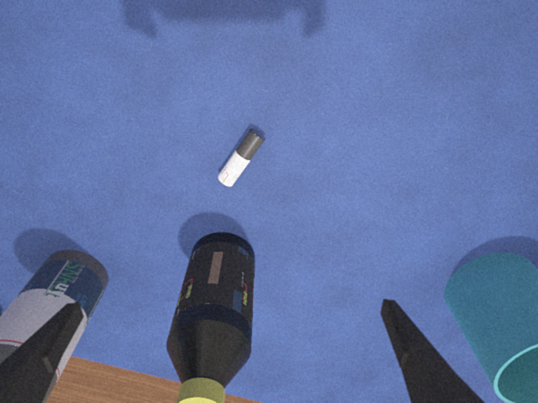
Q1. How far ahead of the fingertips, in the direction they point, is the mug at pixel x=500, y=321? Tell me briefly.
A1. Close to 0.131 metres.

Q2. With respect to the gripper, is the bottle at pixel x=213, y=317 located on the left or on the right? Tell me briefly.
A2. My answer: left.

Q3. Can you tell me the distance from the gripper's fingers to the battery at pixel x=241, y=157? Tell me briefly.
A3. 0.189 metres away.

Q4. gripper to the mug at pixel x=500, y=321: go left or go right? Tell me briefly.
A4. Right, as far as I can tell.

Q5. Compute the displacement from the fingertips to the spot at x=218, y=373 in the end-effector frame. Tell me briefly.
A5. Shift 0.020 metres left, 0.133 metres down and 0.072 metres forward.

